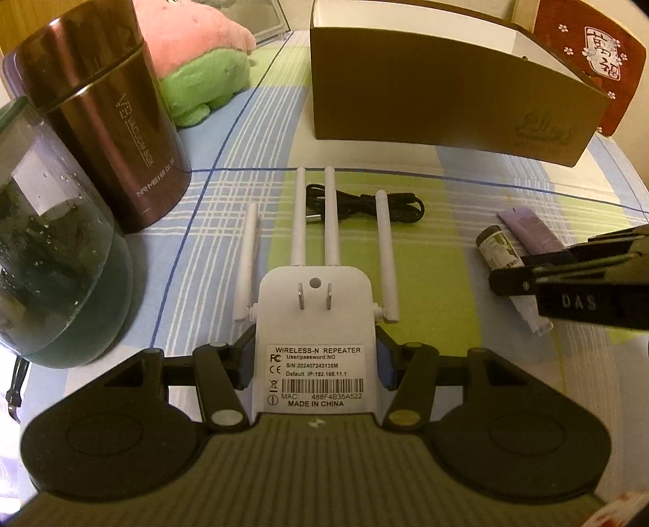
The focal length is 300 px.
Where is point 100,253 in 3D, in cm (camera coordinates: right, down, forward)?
(-12.5, -0.3, 14.4)

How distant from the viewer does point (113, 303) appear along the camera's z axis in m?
0.159

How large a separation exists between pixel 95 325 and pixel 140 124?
0.466ft

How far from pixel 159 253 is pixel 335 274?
0.511 feet

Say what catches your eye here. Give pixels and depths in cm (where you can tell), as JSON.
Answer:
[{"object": "bottle", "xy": [497, 248], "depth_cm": 18.8}, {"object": "glass vessel", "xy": [52, 262]}, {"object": "white wireless repeater", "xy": [315, 320], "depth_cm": 13.4}, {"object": "plush toy", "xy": [195, 61], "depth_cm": 24.5}, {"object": "coiled black cable", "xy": [364, 202]}, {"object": "brown canister", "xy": [110, 133], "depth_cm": 16.0}]

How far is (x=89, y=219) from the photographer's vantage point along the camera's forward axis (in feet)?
0.443

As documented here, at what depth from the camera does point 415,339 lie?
180 millimetres

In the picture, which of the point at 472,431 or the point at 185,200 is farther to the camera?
the point at 185,200

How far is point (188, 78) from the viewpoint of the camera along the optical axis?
0.251 metres

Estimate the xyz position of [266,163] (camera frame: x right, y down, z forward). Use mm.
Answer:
(-46, -89, 272)

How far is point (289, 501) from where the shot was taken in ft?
0.124

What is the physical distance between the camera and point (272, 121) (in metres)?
0.309

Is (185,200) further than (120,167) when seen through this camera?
Yes

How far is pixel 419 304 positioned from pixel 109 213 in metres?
0.216

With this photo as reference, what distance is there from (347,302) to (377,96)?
197 millimetres

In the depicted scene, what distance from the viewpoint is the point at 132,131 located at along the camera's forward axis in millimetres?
173

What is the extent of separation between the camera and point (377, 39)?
0.190 m

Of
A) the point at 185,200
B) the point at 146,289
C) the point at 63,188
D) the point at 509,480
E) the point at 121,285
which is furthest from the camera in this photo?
the point at 185,200
